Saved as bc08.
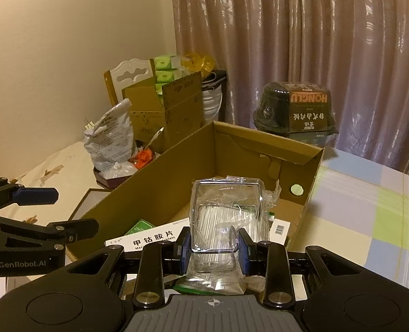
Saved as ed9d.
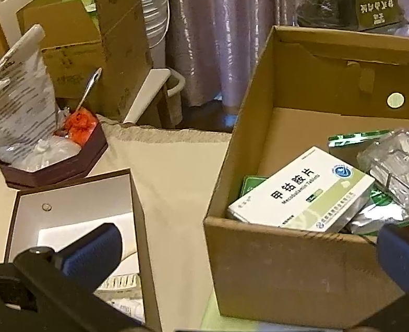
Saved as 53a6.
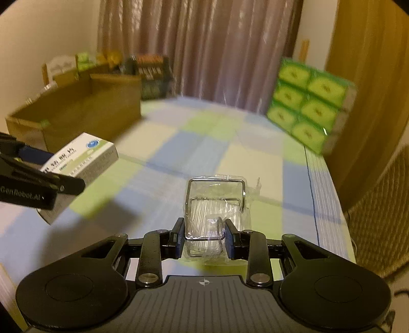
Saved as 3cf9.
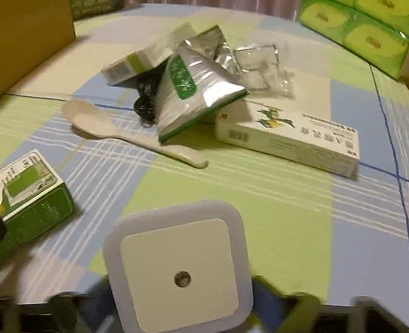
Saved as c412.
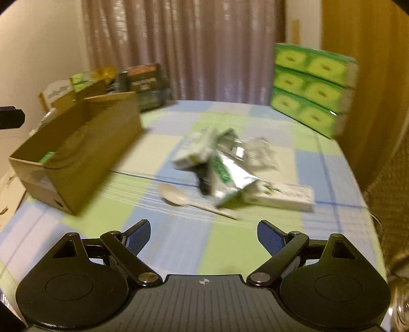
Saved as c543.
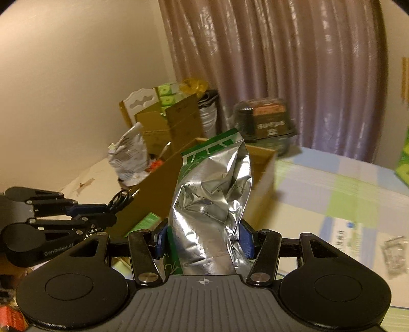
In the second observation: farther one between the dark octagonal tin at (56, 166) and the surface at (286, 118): the dark octagonal tin at (56, 166)
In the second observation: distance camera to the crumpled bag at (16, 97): 92.5 cm
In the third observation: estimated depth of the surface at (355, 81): 47.8 cm
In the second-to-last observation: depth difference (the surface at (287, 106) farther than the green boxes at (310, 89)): 10.7 cm
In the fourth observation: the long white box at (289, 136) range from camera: 22.9 cm
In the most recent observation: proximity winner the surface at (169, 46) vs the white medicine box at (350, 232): the white medicine box at (350, 232)
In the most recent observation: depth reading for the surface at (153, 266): 6.4 cm
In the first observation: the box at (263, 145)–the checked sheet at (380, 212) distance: 28.9 cm
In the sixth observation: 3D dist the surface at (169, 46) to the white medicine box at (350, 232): 195.8 cm
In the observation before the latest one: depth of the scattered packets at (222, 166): 33.7 cm
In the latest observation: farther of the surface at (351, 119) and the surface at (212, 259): the surface at (351, 119)
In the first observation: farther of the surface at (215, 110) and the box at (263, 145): the surface at (215, 110)
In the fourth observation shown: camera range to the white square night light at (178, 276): 10.8 cm
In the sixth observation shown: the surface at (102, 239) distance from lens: 7.7 cm
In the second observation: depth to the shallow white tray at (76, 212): 76.7 cm
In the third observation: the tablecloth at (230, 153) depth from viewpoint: 45.5 cm
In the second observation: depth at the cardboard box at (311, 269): 24.7 cm
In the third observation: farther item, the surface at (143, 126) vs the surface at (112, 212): the surface at (143, 126)
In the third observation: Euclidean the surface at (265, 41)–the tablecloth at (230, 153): 123.6 cm
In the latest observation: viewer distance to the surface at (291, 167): 52.3 cm
